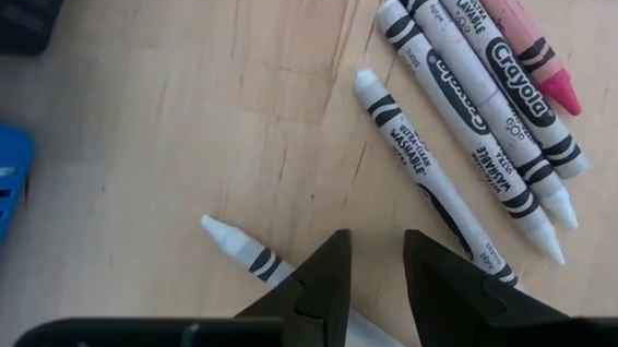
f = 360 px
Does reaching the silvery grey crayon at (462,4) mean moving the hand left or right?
Right.
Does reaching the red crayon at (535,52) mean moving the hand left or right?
Right.
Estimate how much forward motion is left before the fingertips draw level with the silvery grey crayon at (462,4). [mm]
13 millimetres.
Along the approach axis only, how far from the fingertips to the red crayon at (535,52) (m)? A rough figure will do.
0.01 metres.
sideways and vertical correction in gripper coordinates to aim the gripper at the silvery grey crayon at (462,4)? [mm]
Right: 21 millimetres / up: 67 millimetres.
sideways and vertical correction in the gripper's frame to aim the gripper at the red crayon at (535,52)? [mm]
Right: 42 millimetres / up: 55 millimetres.
